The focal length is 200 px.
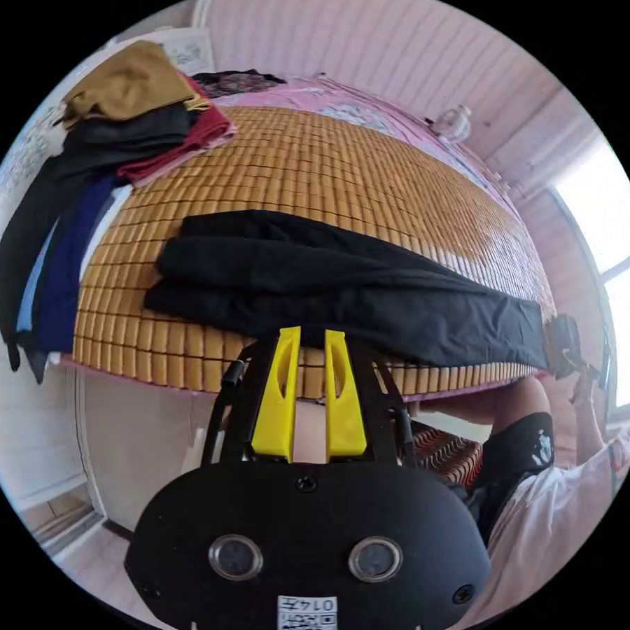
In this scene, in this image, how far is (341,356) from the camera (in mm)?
98

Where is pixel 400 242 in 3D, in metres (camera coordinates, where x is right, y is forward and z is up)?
(0.148, 0.315, 0.128)

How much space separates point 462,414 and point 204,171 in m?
0.99

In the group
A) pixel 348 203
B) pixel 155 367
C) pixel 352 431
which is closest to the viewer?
pixel 352 431

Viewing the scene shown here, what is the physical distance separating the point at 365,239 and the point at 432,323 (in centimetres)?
16.6

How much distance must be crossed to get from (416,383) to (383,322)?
10.6 cm

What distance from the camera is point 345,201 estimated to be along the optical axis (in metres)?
0.32

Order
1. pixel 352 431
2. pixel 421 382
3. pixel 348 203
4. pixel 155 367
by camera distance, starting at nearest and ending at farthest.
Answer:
pixel 352 431, pixel 155 367, pixel 421 382, pixel 348 203

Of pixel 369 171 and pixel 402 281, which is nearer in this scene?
pixel 402 281

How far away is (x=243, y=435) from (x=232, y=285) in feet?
0.59

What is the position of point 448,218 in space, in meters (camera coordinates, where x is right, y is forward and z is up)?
(0.345, 0.412, 0.258)

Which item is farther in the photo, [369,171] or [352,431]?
[369,171]

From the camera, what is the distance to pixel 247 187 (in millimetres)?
281

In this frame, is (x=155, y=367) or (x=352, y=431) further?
(x=155, y=367)

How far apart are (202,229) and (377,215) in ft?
0.95

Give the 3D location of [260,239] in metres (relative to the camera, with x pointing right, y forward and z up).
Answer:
(-0.066, 0.223, 0.091)

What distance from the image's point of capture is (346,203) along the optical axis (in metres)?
0.32

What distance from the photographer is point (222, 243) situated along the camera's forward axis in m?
0.21

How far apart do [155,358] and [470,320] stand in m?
0.49

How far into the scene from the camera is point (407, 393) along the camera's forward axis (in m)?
0.25

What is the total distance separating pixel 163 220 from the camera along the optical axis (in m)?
0.23

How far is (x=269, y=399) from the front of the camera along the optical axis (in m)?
0.07

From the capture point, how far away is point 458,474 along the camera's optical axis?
22.0 centimetres
